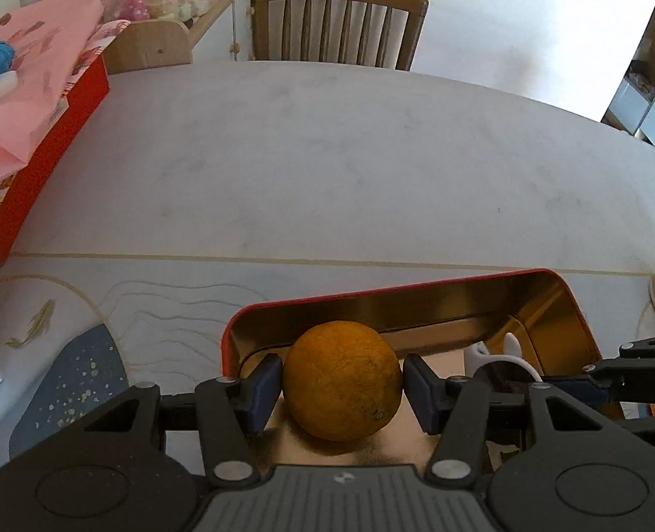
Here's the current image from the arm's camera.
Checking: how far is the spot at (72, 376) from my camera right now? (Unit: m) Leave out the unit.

0.187

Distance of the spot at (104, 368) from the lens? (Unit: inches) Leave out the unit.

7.6

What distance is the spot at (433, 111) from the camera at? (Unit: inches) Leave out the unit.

14.8

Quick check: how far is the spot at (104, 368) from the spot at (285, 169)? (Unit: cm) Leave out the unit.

20.7

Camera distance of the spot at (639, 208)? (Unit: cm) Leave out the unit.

33.0

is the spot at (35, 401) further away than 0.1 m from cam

yes

